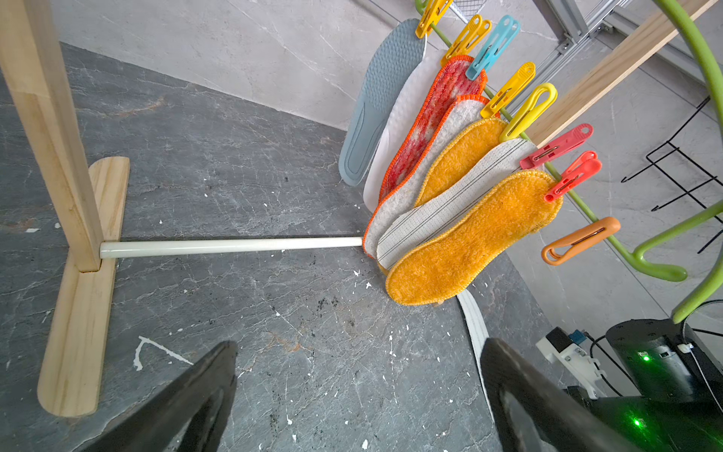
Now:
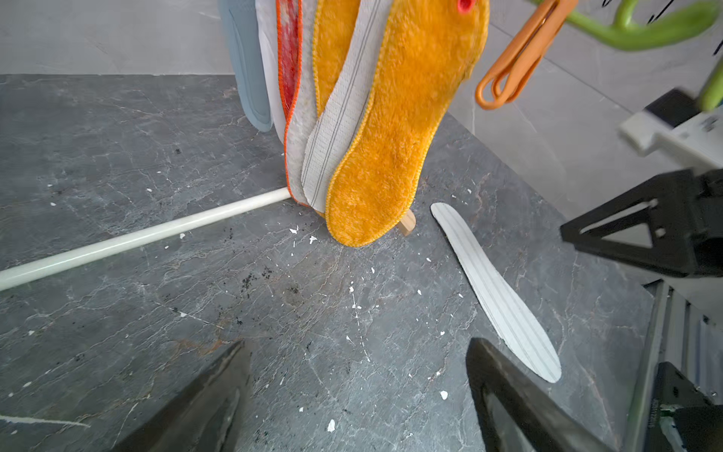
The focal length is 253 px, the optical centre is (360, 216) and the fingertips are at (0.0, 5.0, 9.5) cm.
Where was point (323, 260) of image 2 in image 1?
[373, 305]
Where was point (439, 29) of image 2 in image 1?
[528, 202]
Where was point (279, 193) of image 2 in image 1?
[354, 240]
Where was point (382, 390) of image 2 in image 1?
[402, 431]
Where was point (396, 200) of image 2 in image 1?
[452, 285]
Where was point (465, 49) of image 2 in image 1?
[539, 218]
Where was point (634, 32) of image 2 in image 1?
[643, 263]
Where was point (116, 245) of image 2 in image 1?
[243, 246]
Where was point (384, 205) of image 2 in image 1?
[441, 284]
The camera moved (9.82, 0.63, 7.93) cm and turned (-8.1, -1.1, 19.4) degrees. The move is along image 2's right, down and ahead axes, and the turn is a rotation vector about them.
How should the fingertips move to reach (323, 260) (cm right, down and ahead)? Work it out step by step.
Match in image 1: (373, 305)
Lens distortion: small
Without the rotation = (373, 305) rotated by (8.1, 1.1, -19.4) degrees = (399, 258)
Disparity in x = 399 - 323 = 76 px
Pixels from centre = 399 - 360 = 39 px
Depth = (focal length * move right - pixels from centre * move ahead) / disparity = (253 * 9.82 - 39 * 7.93) / 76 = (2484.46 - 309.27) / 76 = 2175.19 / 76 = 28.6 cm
Right of the camera ~ -4.2 cm
Down from the camera ~ 4.7 cm
From the fingertips = (right, down, depth) - fingertips = (-4.2, 4.7, 28.6) - (0.0, 5.0, 9.5) = (-4.2, -0.3, 19.1) cm
Between the fingers? no
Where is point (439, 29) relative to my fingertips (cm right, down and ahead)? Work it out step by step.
Match in image 1: (528, 202)
Lens distortion: small
Without the rotation = (528, 202) rotated by (8.1, 1.1, -19.4) degrees = (520, 107)
Disparity in x = 520 - 439 = 81 px
Pixels from centre = 520 - 360 = 160 px
Depth = (focal length * move right - pixels from centre * move ahead) / disparity = (253 * 9.82 - 160 * 7.93) / 81 = (2484.46 - 1268.8) / 81 = 1215.66 / 81 = 15.0 cm
Right of the camera ~ 4.6 cm
Down from the camera ~ -10.4 cm
From the fingertips = (right, down, depth) - fingertips = (4.6, -10.4, 15.0) - (0.0, 5.0, 9.5) = (4.6, -15.4, 5.5) cm
Between the fingers? no
